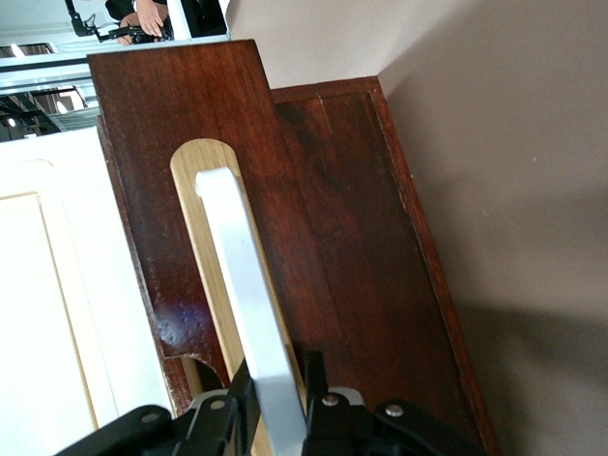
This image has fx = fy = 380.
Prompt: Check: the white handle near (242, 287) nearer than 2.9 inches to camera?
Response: No.

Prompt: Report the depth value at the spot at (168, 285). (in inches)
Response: Roughly 6.5 inches.

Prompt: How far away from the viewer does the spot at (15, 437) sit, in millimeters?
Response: Roughly 209 millimeters.

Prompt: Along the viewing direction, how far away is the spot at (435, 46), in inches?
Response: Looks like 9.0 inches.

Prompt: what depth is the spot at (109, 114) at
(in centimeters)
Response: Depth: 17.0 centimeters.

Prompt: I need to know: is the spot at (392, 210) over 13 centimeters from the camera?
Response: Yes.

